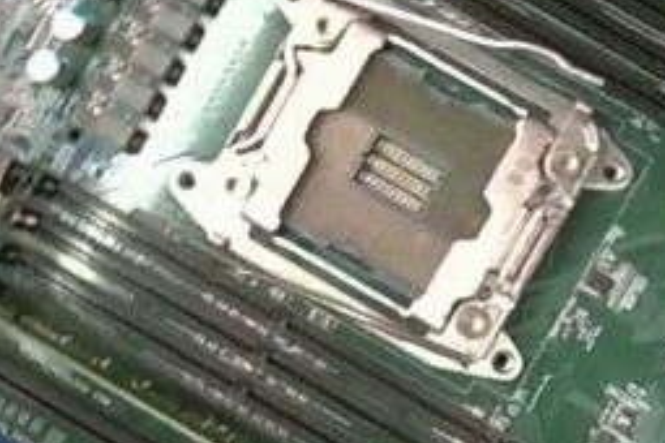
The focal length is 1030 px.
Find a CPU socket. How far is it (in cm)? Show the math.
Location: (400, 175)
Edge pixels: (261, 82), (550, 242)
Span in pixels = √((550 - 261)² + (242 - 82)²) = 330 px
Actual span ≈ 8.4 cm
Distance from the camera = focal length · actual span / span in pixels = 1030 · 8.4 / 330 = 26.2 cm
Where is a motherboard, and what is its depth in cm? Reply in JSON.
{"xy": [282, 230], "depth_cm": 26.5}
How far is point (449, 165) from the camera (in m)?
0.26
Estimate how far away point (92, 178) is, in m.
0.27
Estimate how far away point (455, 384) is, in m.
0.27
